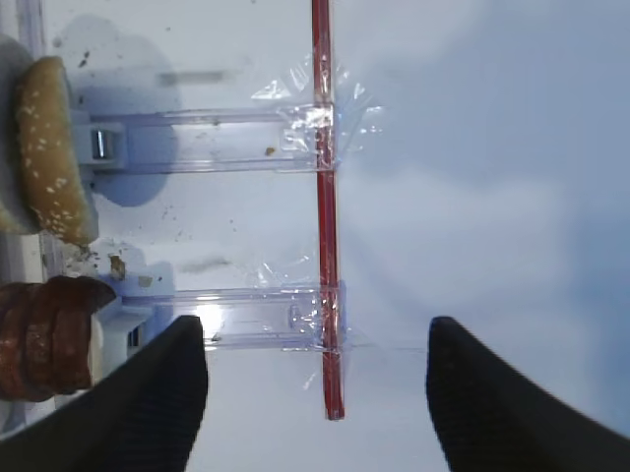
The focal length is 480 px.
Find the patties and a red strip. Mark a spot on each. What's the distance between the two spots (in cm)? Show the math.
Patties: pixel (43, 334), depth ≈ 23.4 cm
Red strip: pixel (325, 196), depth ≈ 28.4 cm
Gap in the image plane ≈ 15.4 cm
Depth gap = 28.4 − 23.4 = 5.0 cm
Straight-line distance = √(gap in the image plane² + depth gap²) = √(15.4² + 5.0²) = 16.2 cm
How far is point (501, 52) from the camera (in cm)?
27.2
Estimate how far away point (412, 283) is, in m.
0.288
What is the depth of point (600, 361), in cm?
29.1
